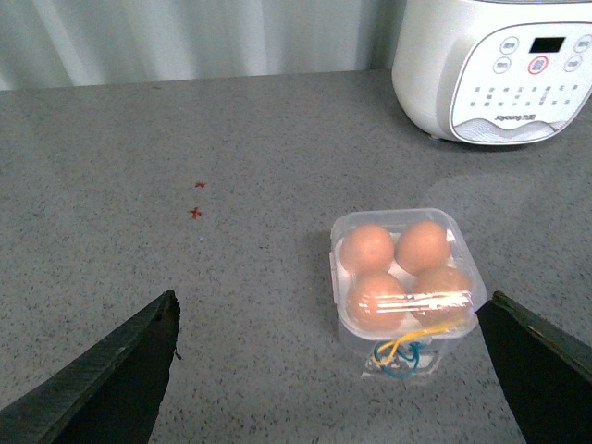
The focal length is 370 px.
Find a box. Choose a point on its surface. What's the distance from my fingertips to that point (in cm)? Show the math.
Where the fingertips would meet: at (327, 305), depth ≈ 10.2 cm
Box: at (432, 318), depth ≈ 24.7 cm
Ahead = object depth - fingertip depth = 24.7 - 10.2 = 14.5 cm
Right of the fingertips ≈ 8.3 cm
Down from the fingertips ≈ 4.0 cm
Total distance = √(ahead² + right² + down²) = √(14.5² + 8.3² + 4.0²) = 17.2 cm
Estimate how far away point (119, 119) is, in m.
0.538
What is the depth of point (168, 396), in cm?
25.6
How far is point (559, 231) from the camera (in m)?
0.365
